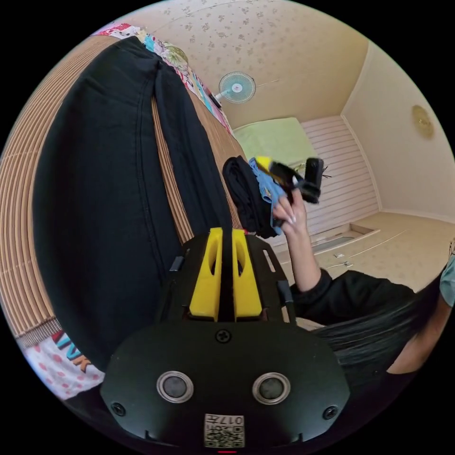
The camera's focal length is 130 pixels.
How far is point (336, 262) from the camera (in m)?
1.314
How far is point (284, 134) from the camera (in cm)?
192.9
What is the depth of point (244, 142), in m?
2.063
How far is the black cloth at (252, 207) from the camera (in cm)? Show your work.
Actual size ~ 39.1 cm
Endpoints: (233, 157), (264, 238)
Size in pixels = sqrt((264 - 233)**2 + (238 - 157)**2) = 87 px
Depth = focal length * actual size / size in pixels = 130 * 39.1 / 87 = 58.4 cm
